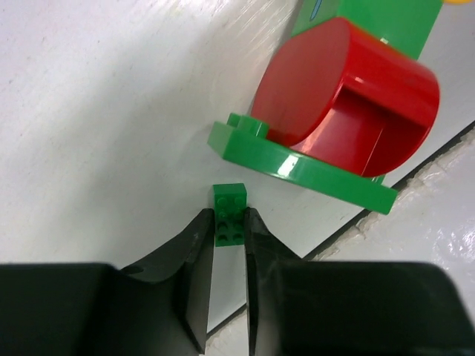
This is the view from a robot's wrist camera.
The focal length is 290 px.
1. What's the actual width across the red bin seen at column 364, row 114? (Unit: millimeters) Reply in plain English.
The breadth of the red bin seen at column 364, row 114 is about 36 mm.
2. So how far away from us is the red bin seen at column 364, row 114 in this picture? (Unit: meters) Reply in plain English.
The red bin seen at column 364, row 114 is at a depth of 0.087 m.
